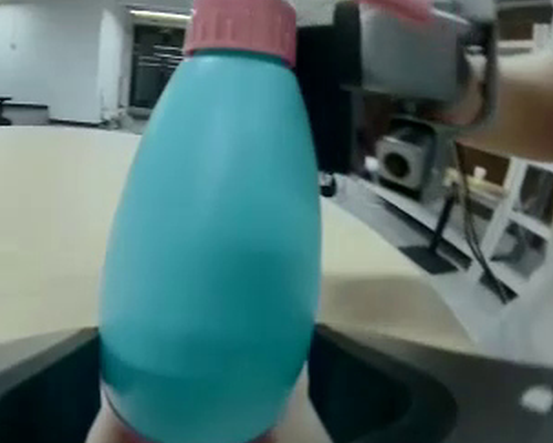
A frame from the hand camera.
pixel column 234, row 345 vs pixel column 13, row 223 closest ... pixel column 234, row 345
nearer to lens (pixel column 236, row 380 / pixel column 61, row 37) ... pixel column 236, row 380
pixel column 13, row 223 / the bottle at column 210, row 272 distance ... 24.4 centimetres
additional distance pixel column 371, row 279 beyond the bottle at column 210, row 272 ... 18.9 centimetres
